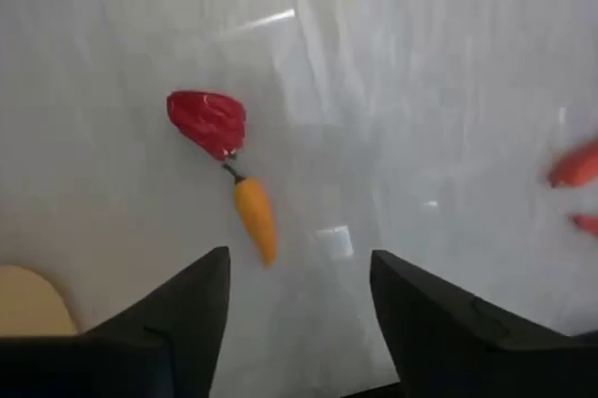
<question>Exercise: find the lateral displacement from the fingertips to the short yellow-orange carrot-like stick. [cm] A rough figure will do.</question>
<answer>The left/right gap between the gripper fingers and the short yellow-orange carrot-like stick measures 2 cm left.</answer>
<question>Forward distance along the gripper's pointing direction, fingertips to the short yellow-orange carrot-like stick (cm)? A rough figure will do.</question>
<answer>Only counting the approach direction, the short yellow-orange carrot-like stick is forward of the fingertip plane by 8 cm.</answer>
